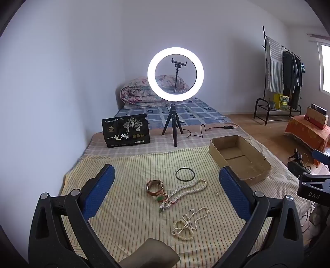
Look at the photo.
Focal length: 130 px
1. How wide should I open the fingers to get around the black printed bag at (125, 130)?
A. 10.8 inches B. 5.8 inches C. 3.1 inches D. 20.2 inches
B
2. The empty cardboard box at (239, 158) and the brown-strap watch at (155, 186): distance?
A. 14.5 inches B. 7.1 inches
A
